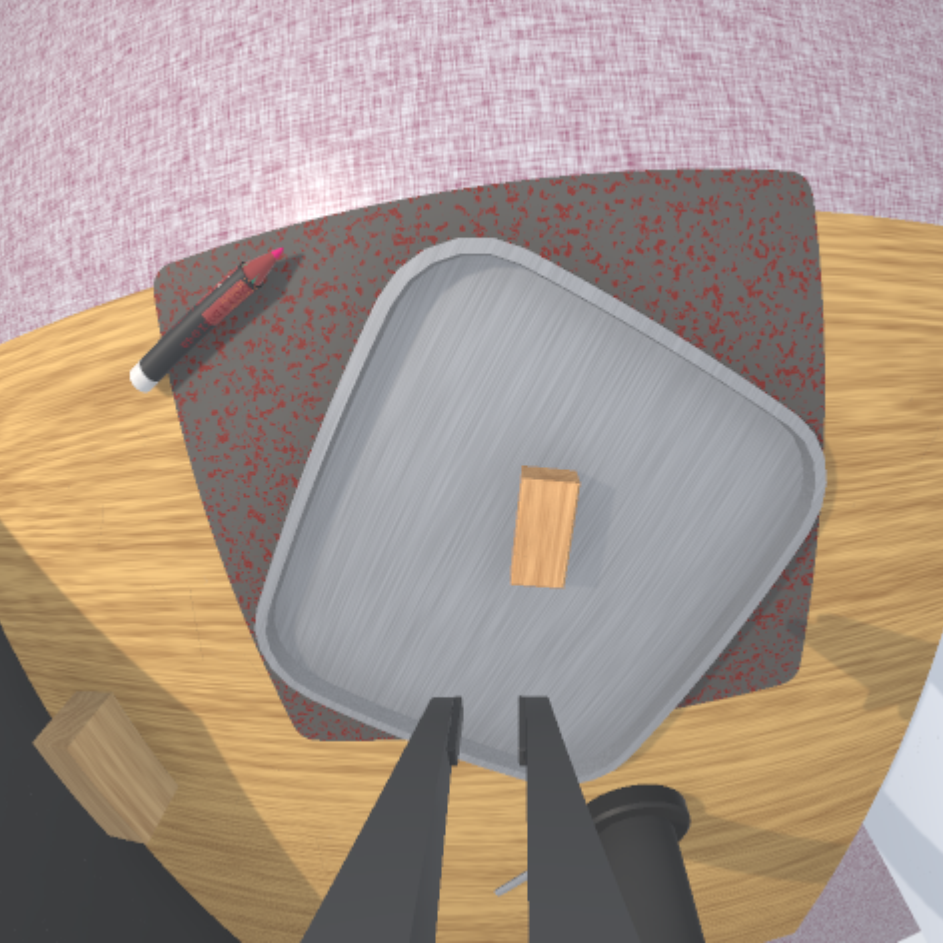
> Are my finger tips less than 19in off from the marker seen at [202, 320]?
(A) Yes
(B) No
A
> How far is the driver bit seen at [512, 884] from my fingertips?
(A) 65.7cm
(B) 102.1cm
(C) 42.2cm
C
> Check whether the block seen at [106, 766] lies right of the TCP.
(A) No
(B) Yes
A
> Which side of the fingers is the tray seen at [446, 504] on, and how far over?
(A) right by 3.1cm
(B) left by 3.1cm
B
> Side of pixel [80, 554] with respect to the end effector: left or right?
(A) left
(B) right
A
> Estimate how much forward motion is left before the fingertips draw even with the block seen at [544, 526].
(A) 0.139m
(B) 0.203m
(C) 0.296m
A
